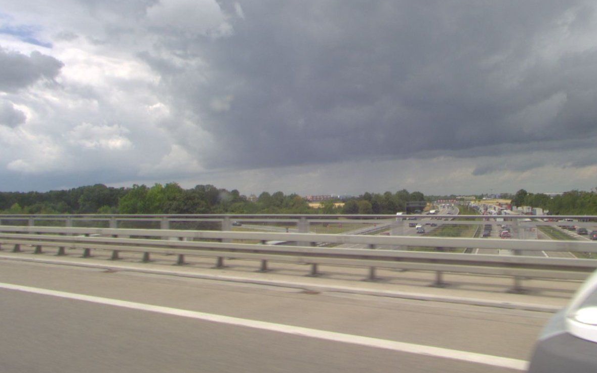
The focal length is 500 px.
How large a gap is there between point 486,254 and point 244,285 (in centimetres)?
462

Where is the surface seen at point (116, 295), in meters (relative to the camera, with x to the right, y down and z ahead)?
(-3.10, 1.80, 8.75)

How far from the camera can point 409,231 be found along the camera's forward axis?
987 centimetres

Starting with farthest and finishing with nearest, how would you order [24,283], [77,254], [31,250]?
1. [31,250]
2. [77,254]
3. [24,283]

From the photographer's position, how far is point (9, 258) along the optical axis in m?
15.3

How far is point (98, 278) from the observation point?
10.8 meters

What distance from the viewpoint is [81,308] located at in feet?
25.2

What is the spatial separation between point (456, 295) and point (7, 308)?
684cm

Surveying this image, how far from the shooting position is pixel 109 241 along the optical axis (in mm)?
13807

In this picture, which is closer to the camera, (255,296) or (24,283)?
(255,296)

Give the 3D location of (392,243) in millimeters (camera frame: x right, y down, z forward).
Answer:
(1717, 995, 8930)

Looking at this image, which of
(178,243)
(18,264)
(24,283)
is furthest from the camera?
(18,264)

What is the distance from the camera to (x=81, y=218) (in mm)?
16876

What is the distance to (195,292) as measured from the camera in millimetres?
8993

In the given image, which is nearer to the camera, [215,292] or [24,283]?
[215,292]

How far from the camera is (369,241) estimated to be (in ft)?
30.2

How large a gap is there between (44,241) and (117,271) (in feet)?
16.0

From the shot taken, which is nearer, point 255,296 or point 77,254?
point 255,296

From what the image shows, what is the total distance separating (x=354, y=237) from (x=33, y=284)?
6.30 meters

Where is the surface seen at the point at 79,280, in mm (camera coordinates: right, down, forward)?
(-4511, 1874, 10690)

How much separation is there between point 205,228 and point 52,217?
7.56m

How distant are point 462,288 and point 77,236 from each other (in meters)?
11.1

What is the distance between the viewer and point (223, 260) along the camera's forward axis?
1169cm
